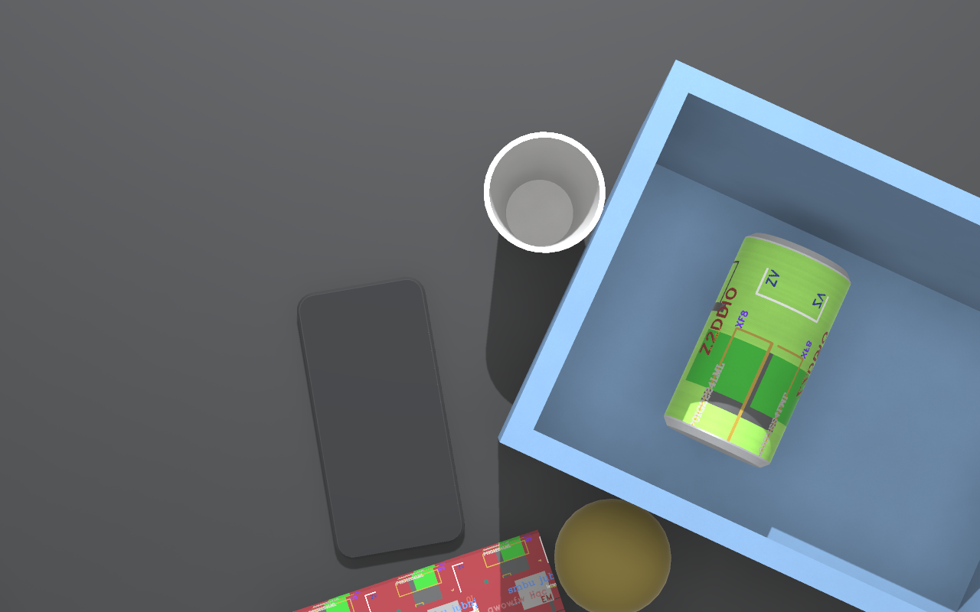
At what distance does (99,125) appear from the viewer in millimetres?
1056

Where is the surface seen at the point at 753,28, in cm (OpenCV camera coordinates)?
(15.9, -16.7, 105.9)

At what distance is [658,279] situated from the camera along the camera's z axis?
104.6cm

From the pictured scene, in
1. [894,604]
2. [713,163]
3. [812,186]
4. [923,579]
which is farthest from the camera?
[923,579]

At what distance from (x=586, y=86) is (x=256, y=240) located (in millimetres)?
219

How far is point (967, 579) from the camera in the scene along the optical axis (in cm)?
103.5

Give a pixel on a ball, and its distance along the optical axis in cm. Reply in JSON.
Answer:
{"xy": [612, 557], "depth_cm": 97.3}

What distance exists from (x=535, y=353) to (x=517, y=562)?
125 mm

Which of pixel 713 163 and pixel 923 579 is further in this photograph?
pixel 923 579

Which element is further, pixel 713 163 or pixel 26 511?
pixel 26 511

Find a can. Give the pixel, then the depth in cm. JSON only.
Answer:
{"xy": [758, 348], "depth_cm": 97.8}

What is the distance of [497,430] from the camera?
3.424ft

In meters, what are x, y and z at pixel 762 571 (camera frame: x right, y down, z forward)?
(0.161, 0.157, 1.038)

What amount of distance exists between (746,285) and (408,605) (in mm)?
266

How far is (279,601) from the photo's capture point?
1037 millimetres

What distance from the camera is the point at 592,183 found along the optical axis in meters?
0.969

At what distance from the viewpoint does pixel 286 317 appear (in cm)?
104.8

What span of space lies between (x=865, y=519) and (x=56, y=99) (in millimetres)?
544

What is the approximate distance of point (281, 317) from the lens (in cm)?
104.8
